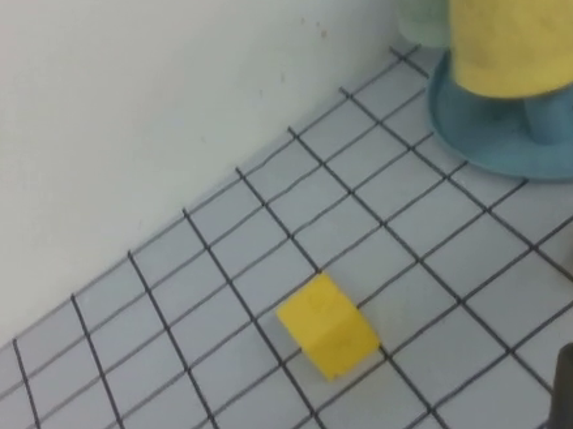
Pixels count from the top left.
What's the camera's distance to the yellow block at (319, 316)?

approx. 399 millimetres

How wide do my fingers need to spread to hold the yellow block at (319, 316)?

approx. 33 millimetres

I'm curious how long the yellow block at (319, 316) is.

approx. 47 millimetres

